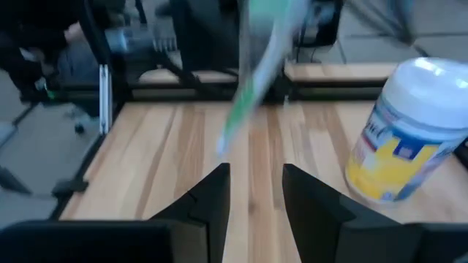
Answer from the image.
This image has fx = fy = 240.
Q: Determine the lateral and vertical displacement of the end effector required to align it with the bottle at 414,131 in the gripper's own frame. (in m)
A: 0.206 meters right, then 0.042 meters down
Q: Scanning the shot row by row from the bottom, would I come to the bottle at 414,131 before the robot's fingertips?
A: no
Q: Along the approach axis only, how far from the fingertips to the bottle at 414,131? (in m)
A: 0.170 meters
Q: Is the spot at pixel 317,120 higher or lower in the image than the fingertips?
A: higher
